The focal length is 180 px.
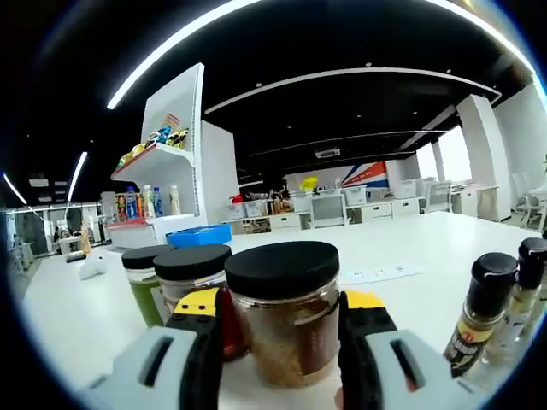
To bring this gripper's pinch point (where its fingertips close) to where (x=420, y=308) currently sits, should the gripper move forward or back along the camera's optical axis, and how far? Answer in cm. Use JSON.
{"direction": "forward", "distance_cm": 2.6}

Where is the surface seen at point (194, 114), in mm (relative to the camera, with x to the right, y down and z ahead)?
(-582, -605, 984)

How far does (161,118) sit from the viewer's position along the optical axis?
1.07 metres

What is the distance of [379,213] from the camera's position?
1978 millimetres

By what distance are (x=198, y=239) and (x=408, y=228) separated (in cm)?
81.3

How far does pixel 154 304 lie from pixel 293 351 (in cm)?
16.6

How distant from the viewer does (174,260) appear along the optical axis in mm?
136

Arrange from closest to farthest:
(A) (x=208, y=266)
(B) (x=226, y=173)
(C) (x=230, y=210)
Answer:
(A) (x=208, y=266)
(C) (x=230, y=210)
(B) (x=226, y=173)

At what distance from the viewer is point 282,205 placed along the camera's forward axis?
258.3 cm

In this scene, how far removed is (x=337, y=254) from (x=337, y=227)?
775mm

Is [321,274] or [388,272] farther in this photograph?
[388,272]

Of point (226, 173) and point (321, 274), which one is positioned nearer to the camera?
point (321, 274)

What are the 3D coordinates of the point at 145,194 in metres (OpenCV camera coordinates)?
(-0.700, -0.056, 0.732)

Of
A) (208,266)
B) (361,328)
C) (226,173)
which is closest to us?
(361,328)

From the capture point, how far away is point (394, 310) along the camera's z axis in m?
0.17

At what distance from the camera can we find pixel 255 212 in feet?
8.37

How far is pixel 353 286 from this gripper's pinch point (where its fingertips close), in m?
0.20

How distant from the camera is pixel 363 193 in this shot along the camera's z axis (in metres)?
2.05

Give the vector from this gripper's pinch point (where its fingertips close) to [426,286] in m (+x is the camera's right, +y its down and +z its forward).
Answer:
(0.217, 0.073, 0.067)

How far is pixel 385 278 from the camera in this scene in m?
0.27

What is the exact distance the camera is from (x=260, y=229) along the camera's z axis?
3.13 metres

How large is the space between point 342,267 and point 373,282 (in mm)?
103

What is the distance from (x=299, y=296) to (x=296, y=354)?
0.05 metres

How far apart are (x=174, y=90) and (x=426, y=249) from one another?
173.3 cm

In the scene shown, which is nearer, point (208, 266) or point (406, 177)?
point (208, 266)

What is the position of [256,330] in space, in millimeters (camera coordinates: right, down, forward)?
(-17, 83, 98)

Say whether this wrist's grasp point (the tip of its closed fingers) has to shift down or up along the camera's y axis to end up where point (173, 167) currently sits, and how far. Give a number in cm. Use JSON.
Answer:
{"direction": "up", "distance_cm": 28.8}
